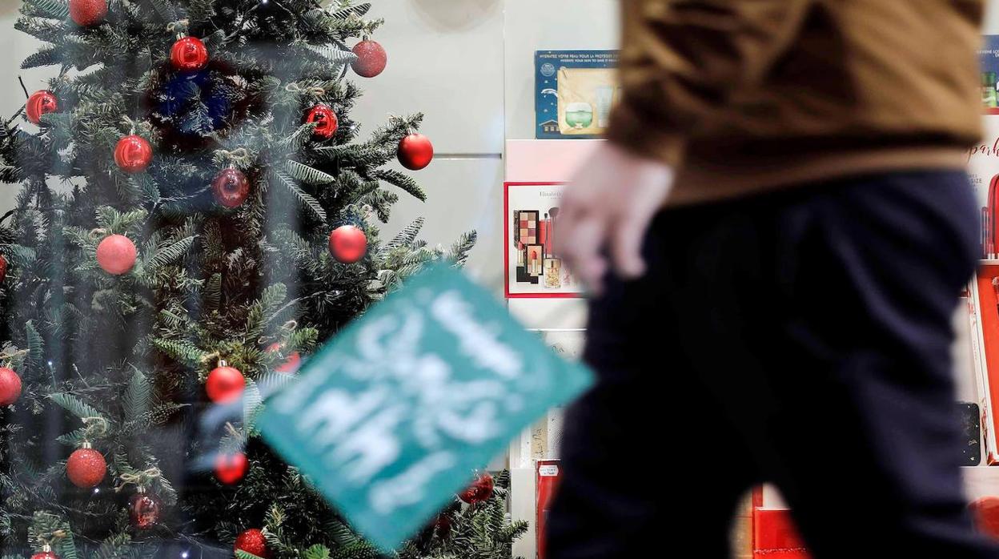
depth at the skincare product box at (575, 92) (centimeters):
239.3
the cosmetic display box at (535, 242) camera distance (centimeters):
252.3
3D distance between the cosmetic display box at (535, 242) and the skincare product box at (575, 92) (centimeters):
29.6
